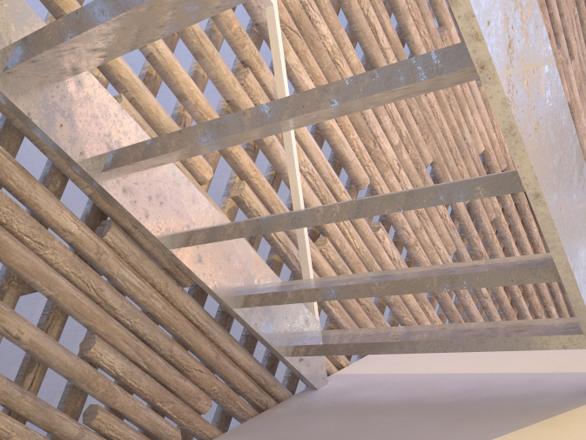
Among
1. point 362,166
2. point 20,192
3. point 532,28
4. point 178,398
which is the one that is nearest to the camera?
point 532,28

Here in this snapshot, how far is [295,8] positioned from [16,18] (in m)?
0.63

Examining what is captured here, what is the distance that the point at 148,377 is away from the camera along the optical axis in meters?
1.05

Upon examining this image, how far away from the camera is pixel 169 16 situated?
0.82m

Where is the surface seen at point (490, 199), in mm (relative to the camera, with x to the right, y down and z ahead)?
(547, -41, 2220)

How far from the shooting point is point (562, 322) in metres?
1.09

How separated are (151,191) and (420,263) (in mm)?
931

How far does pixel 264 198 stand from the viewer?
1.35 m

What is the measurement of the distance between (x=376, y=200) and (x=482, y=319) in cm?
135

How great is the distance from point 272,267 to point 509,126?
0.76m

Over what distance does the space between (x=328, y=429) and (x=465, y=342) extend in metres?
0.24

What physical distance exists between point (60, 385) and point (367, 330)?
190 centimetres

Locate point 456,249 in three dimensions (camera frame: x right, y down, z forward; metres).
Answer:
(0.43, 0.08, 2.03)

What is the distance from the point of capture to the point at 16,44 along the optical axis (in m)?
0.87

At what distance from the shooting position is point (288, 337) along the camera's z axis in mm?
1292

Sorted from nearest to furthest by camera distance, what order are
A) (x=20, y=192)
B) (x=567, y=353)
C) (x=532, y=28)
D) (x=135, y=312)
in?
1. (x=532, y=28)
2. (x=20, y=192)
3. (x=135, y=312)
4. (x=567, y=353)

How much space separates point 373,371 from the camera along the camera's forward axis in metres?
1.42

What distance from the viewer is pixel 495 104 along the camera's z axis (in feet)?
2.38

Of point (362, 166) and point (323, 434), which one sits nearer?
point (323, 434)

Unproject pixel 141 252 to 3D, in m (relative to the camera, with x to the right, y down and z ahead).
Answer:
(-0.22, 0.04, 1.08)

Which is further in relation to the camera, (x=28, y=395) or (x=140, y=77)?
(x=140, y=77)

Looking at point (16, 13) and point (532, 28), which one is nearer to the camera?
point (532, 28)

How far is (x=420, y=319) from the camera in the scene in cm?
181
